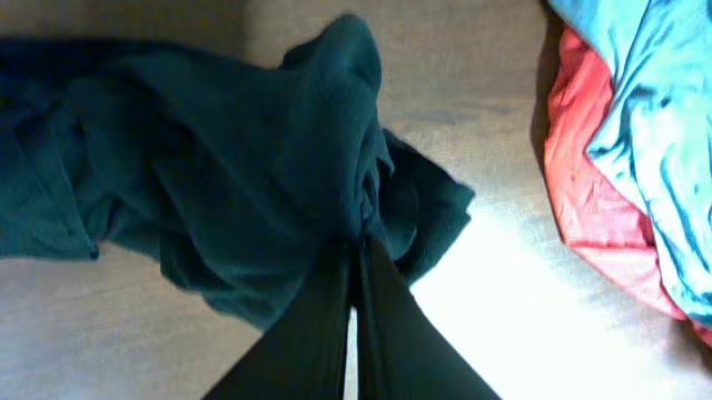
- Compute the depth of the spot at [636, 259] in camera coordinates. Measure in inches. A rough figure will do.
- approx. 14 in
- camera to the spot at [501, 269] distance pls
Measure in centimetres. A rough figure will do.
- approx. 34 cm
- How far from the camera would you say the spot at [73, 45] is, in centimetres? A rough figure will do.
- approx. 24 cm
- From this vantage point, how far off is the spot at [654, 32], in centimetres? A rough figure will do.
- approx. 29 cm
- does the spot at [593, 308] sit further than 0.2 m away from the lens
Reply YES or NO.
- YES
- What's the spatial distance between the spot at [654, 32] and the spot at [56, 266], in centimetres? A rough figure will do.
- approx. 49 cm
